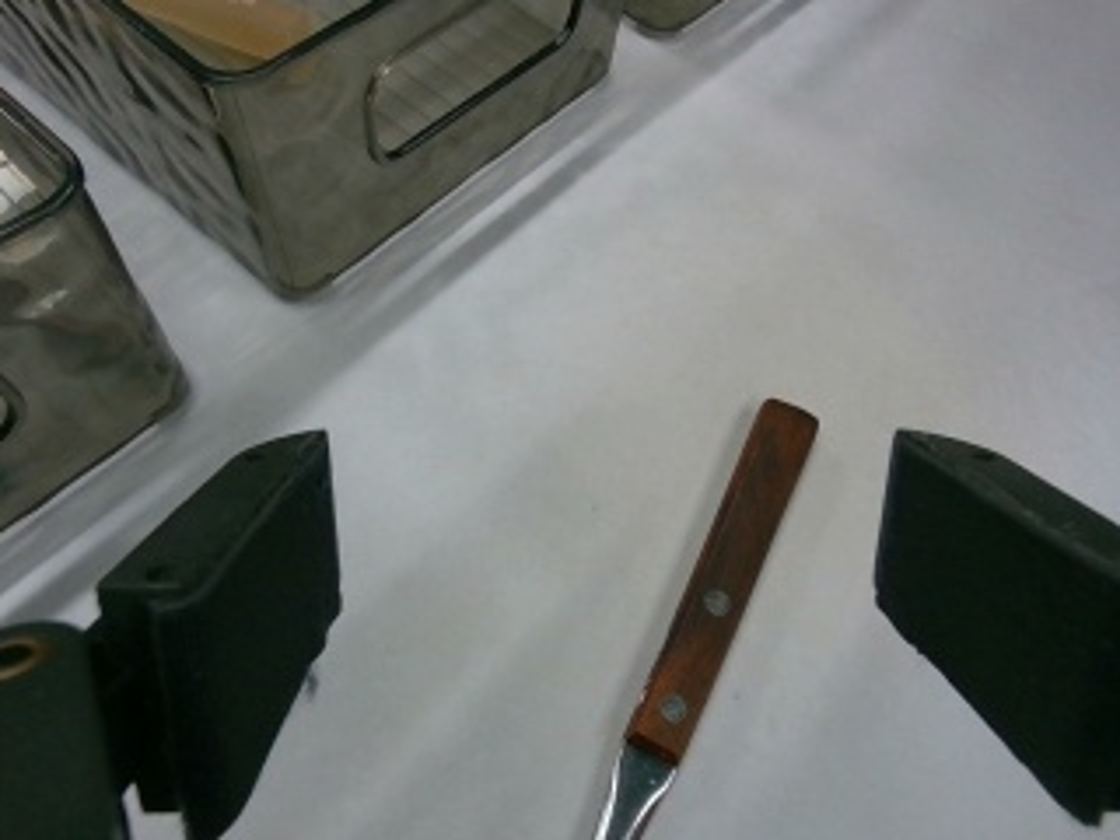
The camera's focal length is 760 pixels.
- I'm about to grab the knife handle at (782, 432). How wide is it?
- 0.015 meters
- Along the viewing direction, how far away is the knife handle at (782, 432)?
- 0.202 meters
